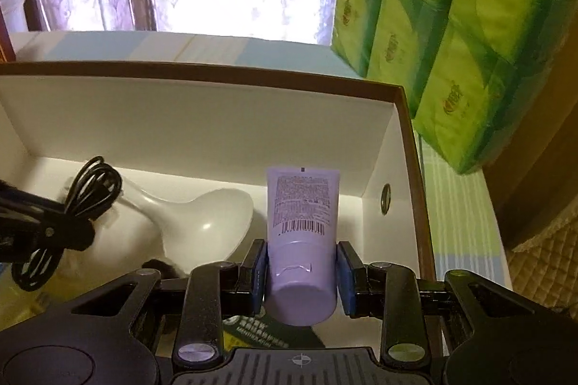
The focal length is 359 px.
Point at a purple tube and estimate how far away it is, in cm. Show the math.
Pixel: (302, 211)
Endpoints: (267, 247), (335, 248)
Span in pixels = √((335 - 267)² + (248 - 247)²) = 68 px
True span ≈ 2.5 cm
Depth = focal length × true span / span in pixels = 359 × 2.5 / 68 = 13.2 cm
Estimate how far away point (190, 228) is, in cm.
25.0
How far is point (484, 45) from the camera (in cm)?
24.8
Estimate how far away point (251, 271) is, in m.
0.104
